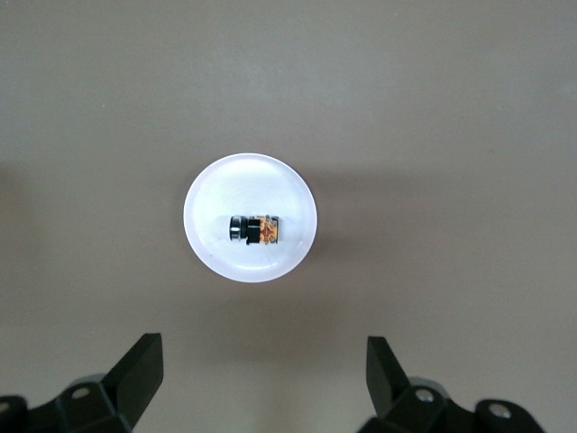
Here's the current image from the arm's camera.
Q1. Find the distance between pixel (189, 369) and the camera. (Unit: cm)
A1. 55.9 cm.

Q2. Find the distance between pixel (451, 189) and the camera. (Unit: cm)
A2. 48.6 cm.

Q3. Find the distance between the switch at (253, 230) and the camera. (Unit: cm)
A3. 47.6 cm.

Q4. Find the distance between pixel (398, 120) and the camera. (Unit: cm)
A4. 46.5 cm.

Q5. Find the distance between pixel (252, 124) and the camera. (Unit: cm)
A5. 47.0 cm.

